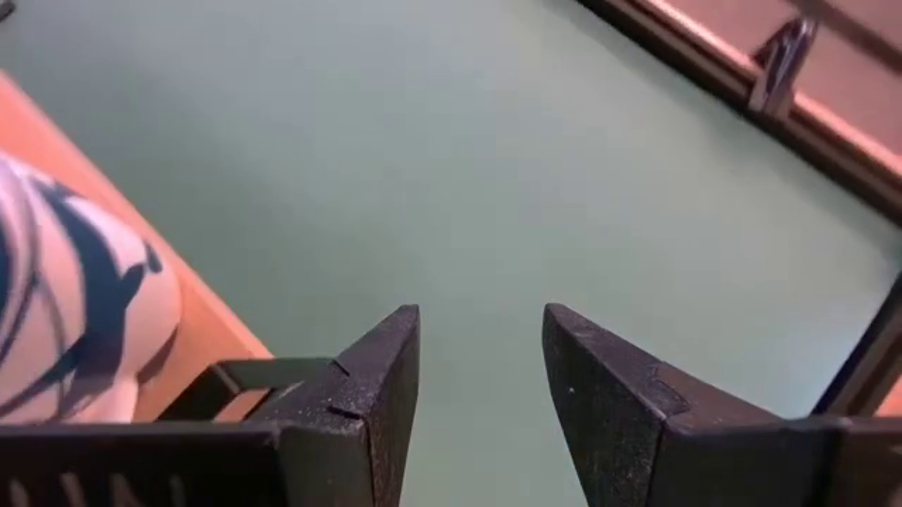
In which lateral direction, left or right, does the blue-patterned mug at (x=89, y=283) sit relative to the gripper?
Left

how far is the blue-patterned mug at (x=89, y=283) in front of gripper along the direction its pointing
0.7 cm

